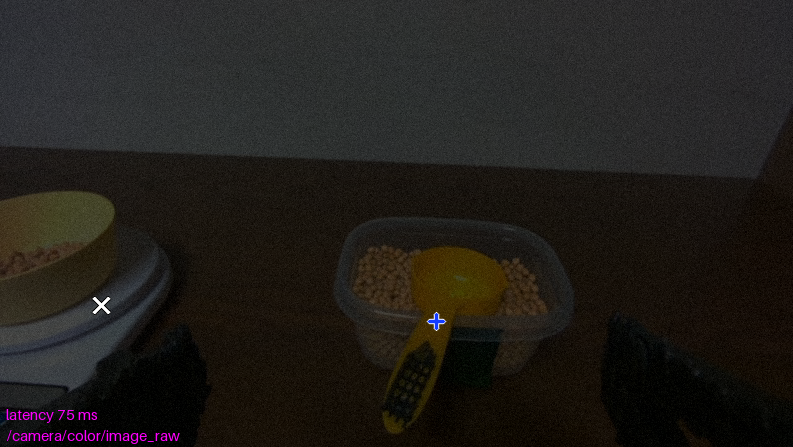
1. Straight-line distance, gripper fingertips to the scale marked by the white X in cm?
Approx. 28.9cm.
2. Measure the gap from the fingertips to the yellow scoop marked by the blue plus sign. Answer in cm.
Approx. 14.1cm.
